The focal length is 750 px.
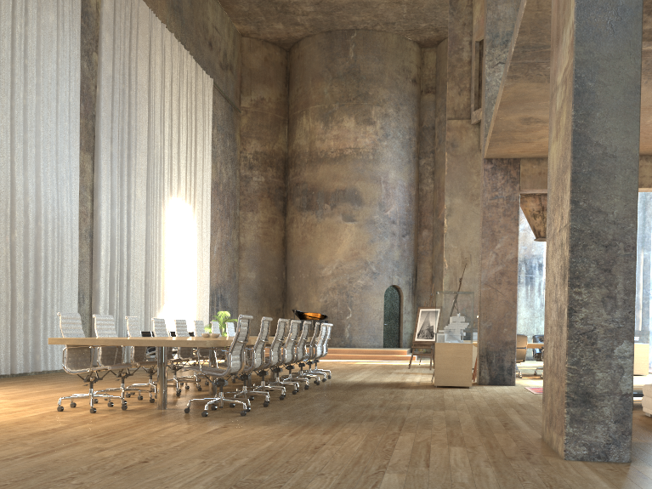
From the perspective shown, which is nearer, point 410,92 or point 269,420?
point 269,420

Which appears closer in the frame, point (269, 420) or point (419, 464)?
point (419, 464)

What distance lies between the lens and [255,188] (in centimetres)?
2812

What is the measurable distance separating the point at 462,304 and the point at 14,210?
38894mm

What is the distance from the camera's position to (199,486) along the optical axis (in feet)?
13.0

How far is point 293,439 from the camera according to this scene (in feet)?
19.0

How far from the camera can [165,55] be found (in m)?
20.2

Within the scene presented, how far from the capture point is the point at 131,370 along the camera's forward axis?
50.8 feet

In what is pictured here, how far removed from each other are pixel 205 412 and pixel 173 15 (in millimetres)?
16440

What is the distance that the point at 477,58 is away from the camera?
20.1 metres

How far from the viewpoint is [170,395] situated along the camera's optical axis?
9.68 m

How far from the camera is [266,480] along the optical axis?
413 centimetres

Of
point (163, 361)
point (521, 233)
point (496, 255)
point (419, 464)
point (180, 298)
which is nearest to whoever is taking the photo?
point (419, 464)

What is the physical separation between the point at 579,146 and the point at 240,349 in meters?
4.05

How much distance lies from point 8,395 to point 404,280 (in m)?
19.4

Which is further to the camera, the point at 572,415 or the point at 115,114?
the point at 115,114

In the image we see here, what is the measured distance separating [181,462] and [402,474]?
1.44 meters

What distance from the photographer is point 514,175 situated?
12.9 metres

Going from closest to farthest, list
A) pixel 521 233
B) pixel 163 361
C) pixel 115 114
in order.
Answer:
pixel 163 361
pixel 115 114
pixel 521 233

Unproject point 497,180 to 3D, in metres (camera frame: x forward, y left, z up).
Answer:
(12.95, -2.91, 1.06)

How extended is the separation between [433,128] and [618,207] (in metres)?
24.1

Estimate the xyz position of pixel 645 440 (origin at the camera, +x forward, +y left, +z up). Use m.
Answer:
(6.00, -2.65, -1.61)

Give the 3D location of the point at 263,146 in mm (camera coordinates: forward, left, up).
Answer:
(28484, 2295, 3561)
